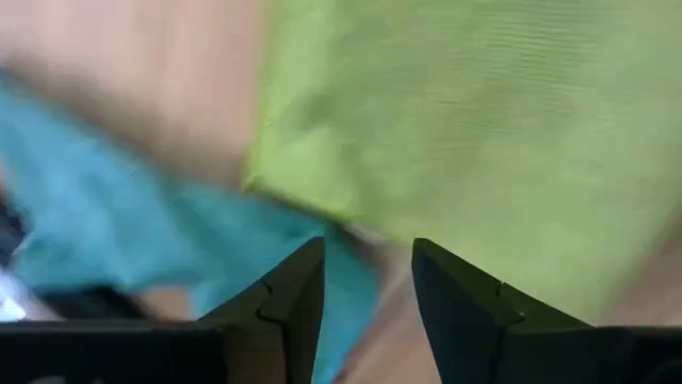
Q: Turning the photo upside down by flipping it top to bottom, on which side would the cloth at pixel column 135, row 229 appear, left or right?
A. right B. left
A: B. left
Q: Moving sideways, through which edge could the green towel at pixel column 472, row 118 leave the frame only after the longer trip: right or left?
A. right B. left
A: B. left
